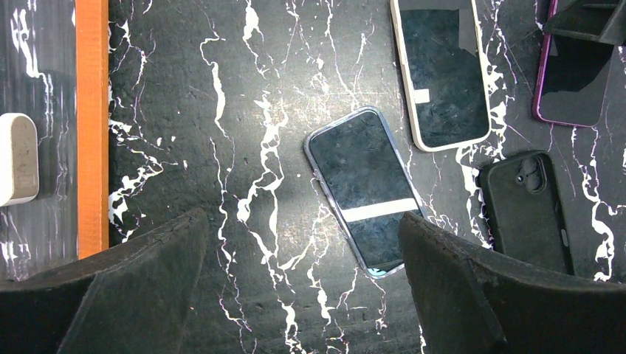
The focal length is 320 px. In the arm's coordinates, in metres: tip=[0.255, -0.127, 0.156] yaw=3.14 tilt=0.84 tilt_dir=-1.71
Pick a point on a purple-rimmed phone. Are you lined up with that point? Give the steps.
Purple-rimmed phone: at (574, 62)
Where the gripper would land if it went straight down: (280, 192)
Error right in the image ≈ 0.289 m
Error up in the image ≈ 0.127 m
Image right, in the arm's axes = (cos(yaw), sin(yaw)) = (cos(3.14), sin(3.14)) = (-1.000, 0.002)
Image up, in the arm's axes = (-sin(yaw), cos(yaw)) = (-0.002, -1.000)
Move = error right × image right + error up × image up = 0.289 × (-1.000, 0.002) + 0.127 × (-0.002, -1.000) = (-0.289, -0.126) m
New position = tip + move = (0.255, -0.127) + (-0.289, -0.126) = (-0.034, -0.253) m
Length of the move = √((-0.289)² + (-0.126)²) = 0.315 m
Lined up (within 0.02 m)? 0.315 ≥ 0.02, so no
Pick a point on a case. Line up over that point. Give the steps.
Case: at (525, 209)
Where the gripper would land if it went straight down: (280, 192)
Error right in the image ≈ 0.248 m
Error up in the image ≈ -0.020 m
Image right, in the arm's axes = (cos(yaw), sin(yaw)) = (cos(3.14), sin(3.14)) = (-1.000, 0.002)
Image up, in the arm's axes = (-sin(yaw), cos(yaw)) = (-0.002, -1.000)
Move = error right × image right + error up × image up = 0.248 × (-1.000, 0.002) + (-0.020) × (-0.002, -1.000) = (-0.248, 0.020) m
New position = tip + move = (0.255, -0.127) + (-0.248, 0.020) = (0.007, -0.107) m
Length of the move = √((-0.248)² + 0.020²) = 0.249 m
Already lined up (within 0.02 m)? 0.249 ≥ 0.02, so no
